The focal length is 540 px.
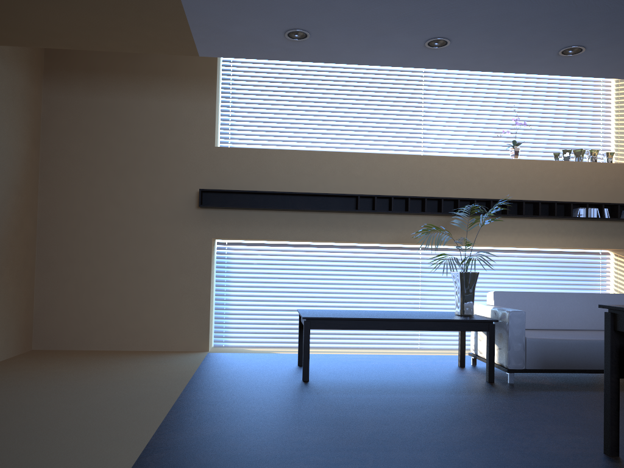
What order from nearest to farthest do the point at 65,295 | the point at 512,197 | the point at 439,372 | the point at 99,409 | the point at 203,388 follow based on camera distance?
1. the point at 99,409
2. the point at 203,388
3. the point at 439,372
4. the point at 65,295
5. the point at 512,197

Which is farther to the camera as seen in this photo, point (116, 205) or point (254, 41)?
point (116, 205)

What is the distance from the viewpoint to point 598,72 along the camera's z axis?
17.2ft

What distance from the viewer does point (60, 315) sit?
256 inches

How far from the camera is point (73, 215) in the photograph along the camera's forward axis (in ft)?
21.5

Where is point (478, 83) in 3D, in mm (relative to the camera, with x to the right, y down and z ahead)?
(2281, -2260, 7395)

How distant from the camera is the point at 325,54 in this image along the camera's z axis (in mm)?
4959

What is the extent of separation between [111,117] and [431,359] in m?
4.86

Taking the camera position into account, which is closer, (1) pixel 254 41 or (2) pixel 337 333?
(1) pixel 254 41

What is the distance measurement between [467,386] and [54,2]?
4.70 meters

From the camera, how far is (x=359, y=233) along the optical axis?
6.84m

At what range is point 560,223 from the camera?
7.06 meters

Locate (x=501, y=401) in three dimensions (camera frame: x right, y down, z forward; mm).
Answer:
(1568, 1268, 4477)

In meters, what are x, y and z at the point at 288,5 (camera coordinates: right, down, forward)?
(-0.18, -1.81, 4.04)

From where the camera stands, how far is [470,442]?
3391 mm

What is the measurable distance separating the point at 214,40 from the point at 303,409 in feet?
10.5

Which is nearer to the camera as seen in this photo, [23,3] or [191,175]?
[23,3]

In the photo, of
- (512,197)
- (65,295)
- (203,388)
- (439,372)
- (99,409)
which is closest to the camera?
(99,409)

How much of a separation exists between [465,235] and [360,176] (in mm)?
1552

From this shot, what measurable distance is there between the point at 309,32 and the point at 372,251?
3.38 meters

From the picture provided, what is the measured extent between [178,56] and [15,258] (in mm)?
3064

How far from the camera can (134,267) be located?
6596 mm

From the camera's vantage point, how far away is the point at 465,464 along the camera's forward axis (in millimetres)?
3017
